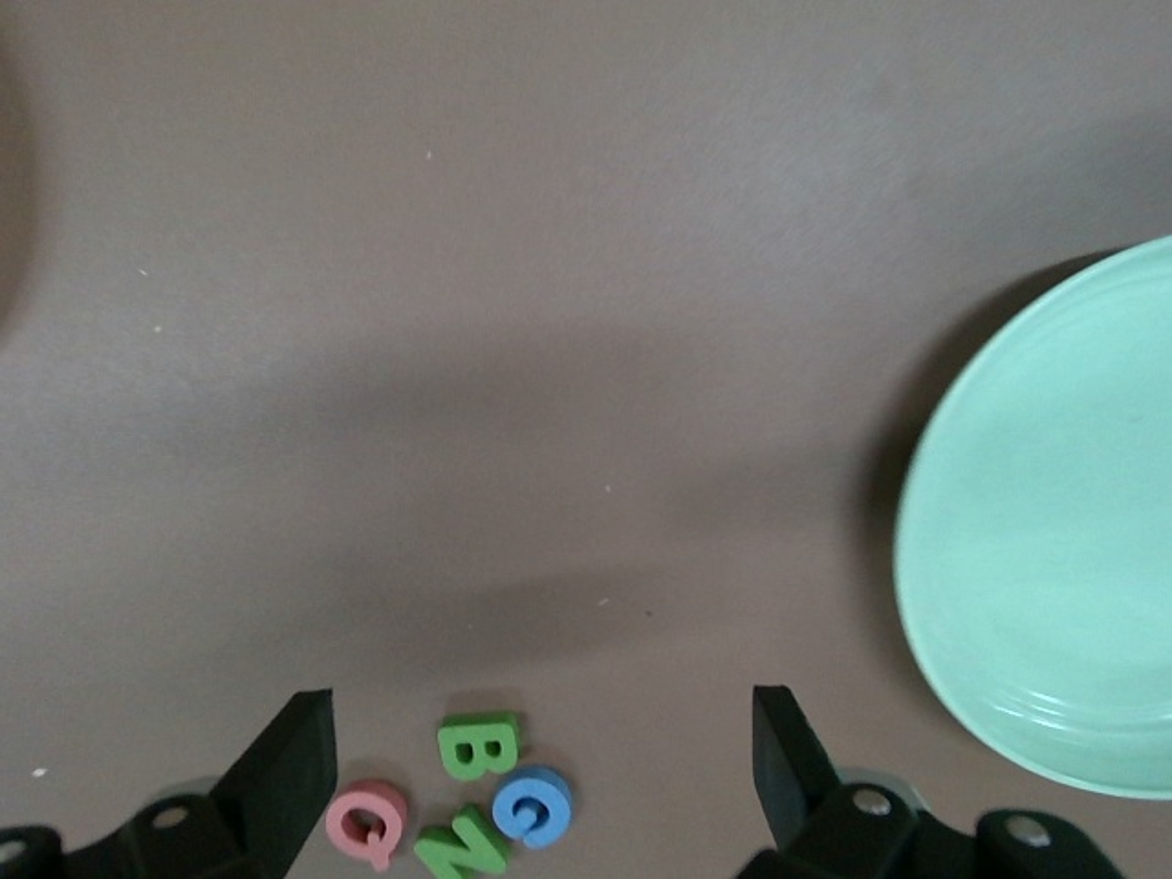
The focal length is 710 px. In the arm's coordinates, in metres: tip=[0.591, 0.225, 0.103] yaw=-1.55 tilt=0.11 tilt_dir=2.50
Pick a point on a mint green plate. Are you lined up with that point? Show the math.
Mint green plate: at (1035, 508)
Going straight down, the gripper lands at: (577, 543)
Offset right in the picture ≈ 0.167 m
Offset up in the picture ≈ 0.015 m
Picture right, in the arm's axes = (cos(yaw), sin(yaw)) = (cos(-1.55), sin(-1.55)) = (0.021, -1.000)
Picture up, in the arm's axes = (-sin(yaw), cos(yaw)) = (1.000, 0.021)
Move = offset right × picture right + offset up × picture up = 0.167 × (0.021, -1.000) + 0.015 × (1.000, 0.021) = (0.019, -0.167) m
Target = tip + move = (0.591, 0.225) + (0.019, -0.167) = (0.610, 0.058) m
Length of the move = √(0.019² + (-0.167)²) = 0.168 m
Lined up (within 0.02 m)? 0.168 ≥ 0.02, so no
